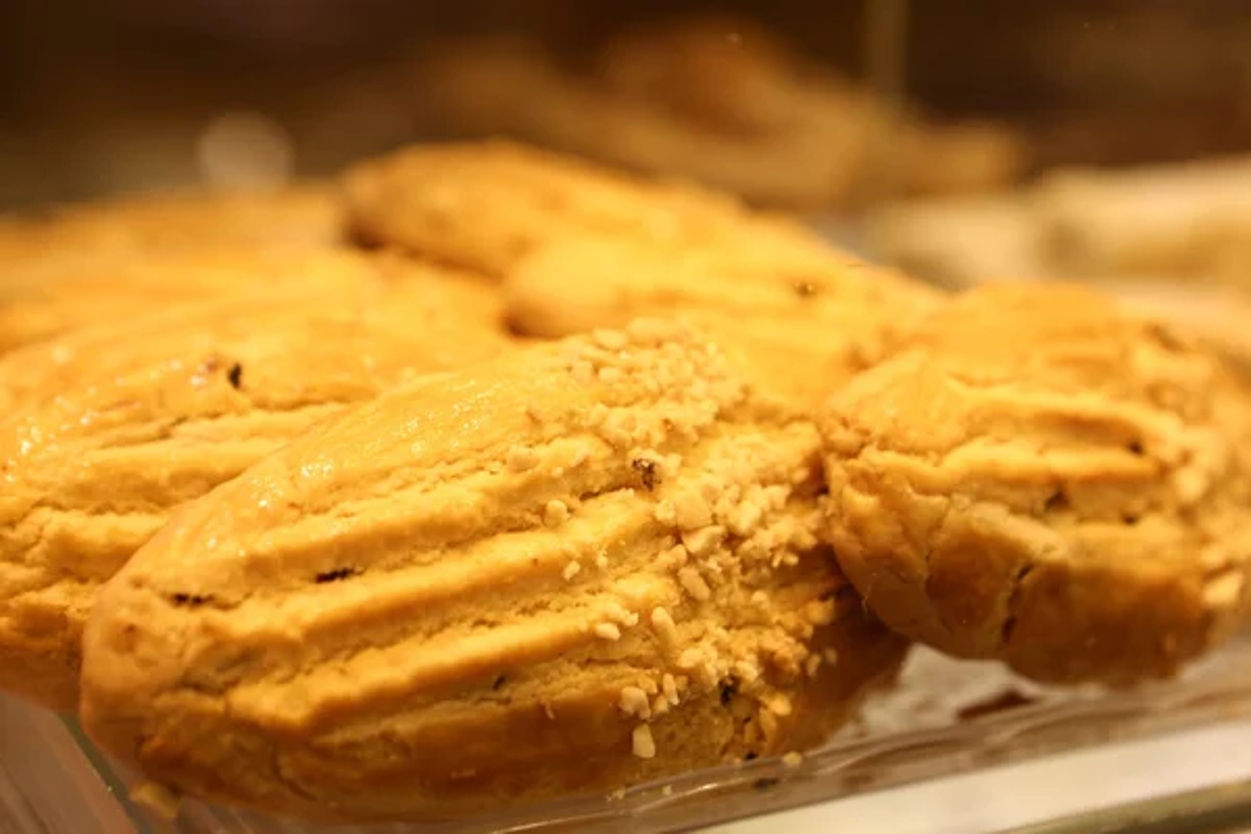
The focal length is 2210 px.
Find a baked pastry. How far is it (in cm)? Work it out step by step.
Pixel: (488, 597)
Opposite edges: (88, 678), (814, 528)
Size in the image = √((814 - 88)² + (678 - 528)²) = 741 px
True size ≈ 8.5 cm
Distance from the camera = focal length × true size / size in the image = 2210 × 8.5 / 741 = 25.4 cm
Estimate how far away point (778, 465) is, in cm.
26.7
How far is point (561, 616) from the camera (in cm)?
25.3
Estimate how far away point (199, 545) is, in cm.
24.7
